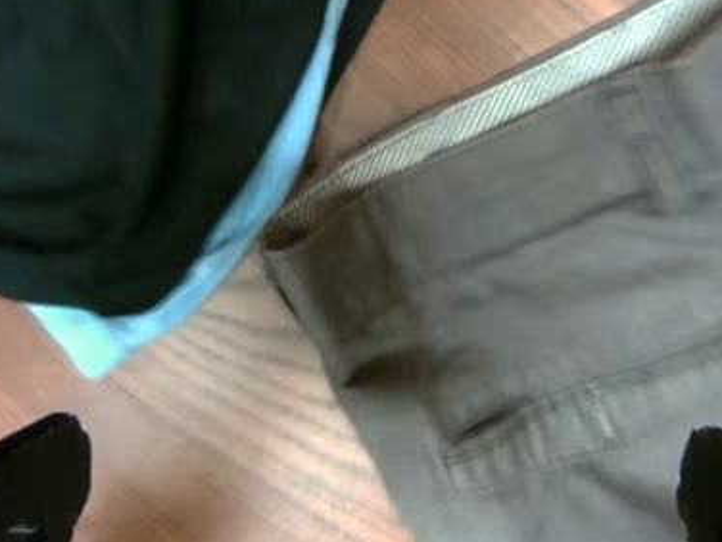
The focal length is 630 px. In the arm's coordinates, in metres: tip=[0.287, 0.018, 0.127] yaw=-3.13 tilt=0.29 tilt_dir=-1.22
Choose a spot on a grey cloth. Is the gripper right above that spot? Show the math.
Grey cloth: pixel (651, 266)
Going straight down, the gripper lands at: (423, 253)
Gap right in the picture ≈ 0.084 m
Gap up in the picture ≈ -0.002 m
Picture right, in the arm's axes = (cos(yaw), sin(yaw)) = (cos(-3.13), sin(-3.13)) = (-1.000, -0.012)
Picture up, in the arm's axes = (-sin(yaw), cos(yaw)) = (0.012, -1.000)
Move = gap right × picture right + gap up × picture up = 0.084 × (-1.000, -0.012) + (-0.002) × (0.012, -1.000) = (-0.084, 0.001) m
New position = tip + move = (0.287, 0.018) + (-0.084, 0.001) = (0.203, 0.019) m
Distance to move = √((-0.084)² + 0.001²) = 0.084 m
Lined up (within 0.02 m)? 0.084 ≥ 0.02, so no
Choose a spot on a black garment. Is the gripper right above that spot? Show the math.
Black garment: pixel (47, 37)
Going straight down, the gripper lands at: (423, 253)
Gap right in the picture ≈ -0.122 m
Gap up in the picture ≈ 0.075 m
Picture right, in the arm's axes = (cos(yaw), sin(yaw)) = (cos(-3.13), sin(-3.13)) = (-1.000, -0.012)
Picture up, in the arm's axes = (-sin(yaw), cos(yaw)) = (0.012, -1.000)
Move = gap right × picture right + gap up × picture up = -0.122 × (-1.000, -0.012) + 0.075 × (0.012, -1.000) = (0.123, -0.074) m
New position = tip + move = (0.287, 0.018) + (0.123, -0.074) = (0.410, -0.056) m
Distance to move = √(0.123² + (-0.074)²) = 0.144 m
Lined up (within 0.02 m)? 0.144 ≥ 0.02, so no
